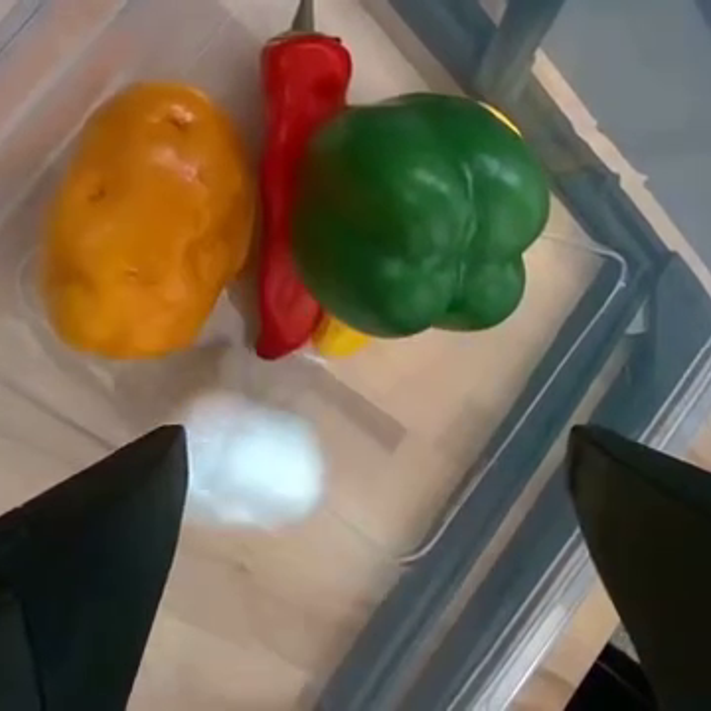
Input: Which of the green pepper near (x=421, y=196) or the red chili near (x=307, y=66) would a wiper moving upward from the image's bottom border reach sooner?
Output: the green pepper
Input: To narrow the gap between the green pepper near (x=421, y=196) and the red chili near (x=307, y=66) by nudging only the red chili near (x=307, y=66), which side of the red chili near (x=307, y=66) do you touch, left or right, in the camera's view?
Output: left
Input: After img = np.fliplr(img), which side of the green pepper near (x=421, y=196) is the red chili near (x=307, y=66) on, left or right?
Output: right
